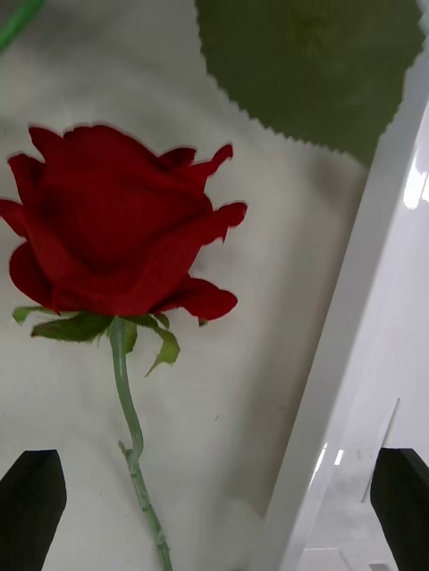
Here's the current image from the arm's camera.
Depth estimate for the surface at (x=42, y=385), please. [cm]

About 16.3 centimeters

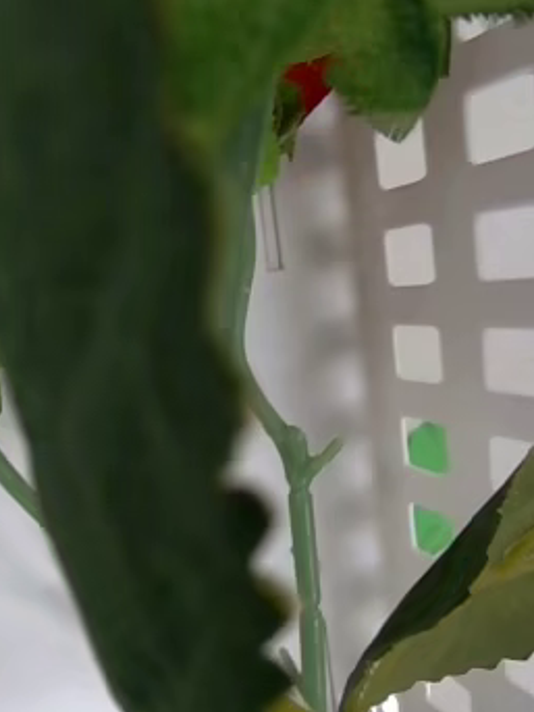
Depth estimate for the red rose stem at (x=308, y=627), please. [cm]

About 23.8 centimeters

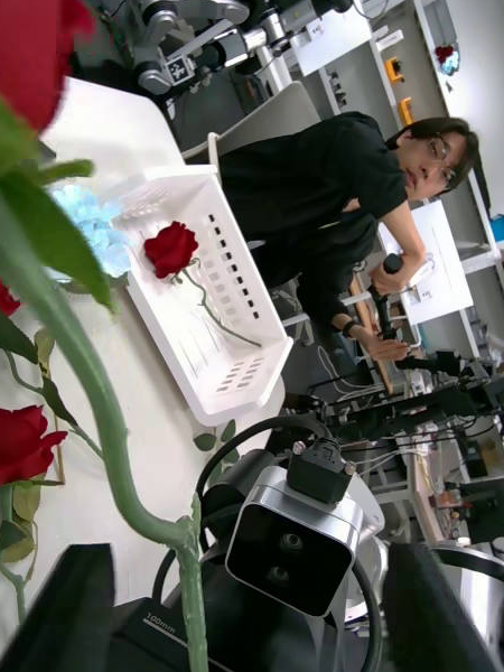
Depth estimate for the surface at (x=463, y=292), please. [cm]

About 296.6 centimeters

